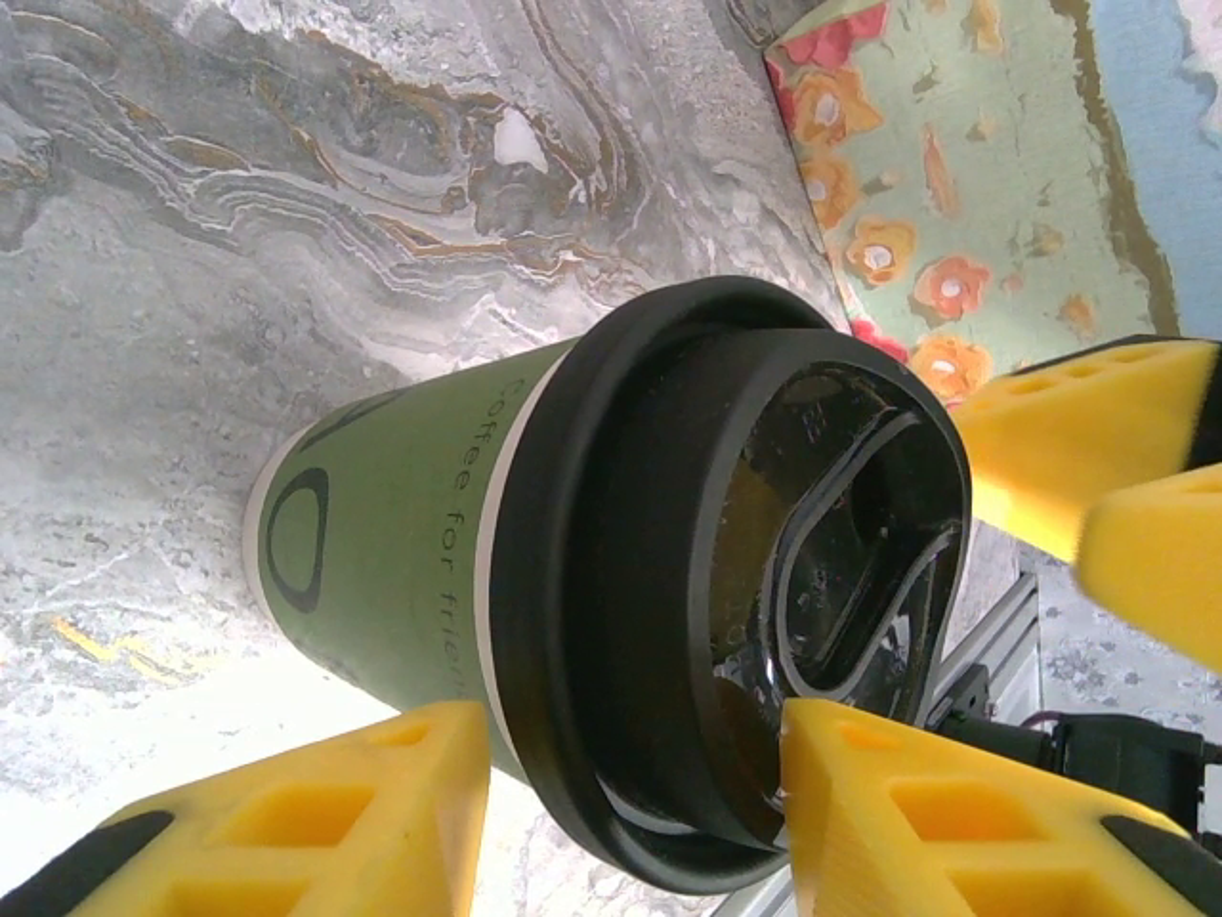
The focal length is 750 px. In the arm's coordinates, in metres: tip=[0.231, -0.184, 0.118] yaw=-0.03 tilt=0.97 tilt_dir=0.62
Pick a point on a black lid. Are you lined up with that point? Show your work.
Black lid: at (676, 482)
Where the gripper would land if it went straight down: (630, 741)
Gap right in the picture: about -0.006 m (as if seen from straight overhead; perspective puts the point's pixel right of the landing spot)
Gap up in the picture: about 0.032 m
Picture right, in the arm's axes = (cos(yaw), sin(yaw)) = (cos(-0.03), sin(-0.03)) = (1.000, -0.030)
Picture up, in the arm's axes = (-sin(yaw), cos(yaw)) = (0.030, 1.000)
Move = gap right * picture right + gap up * picture up = -0.006 * (1.000, -0.030) + 0.032 * (0.030, 1.000) = (-0.005, 0.032) m
New position = tip + move = (0.231, -0.184) + (-0.005, 0.032) = (0.226, -0.152) m
Distance to move = sqrt((-0.005)^2 + 0.032^2) = 0.032 m
Lined up (within 0.02 m)? 0.032 >= 0.02, so no
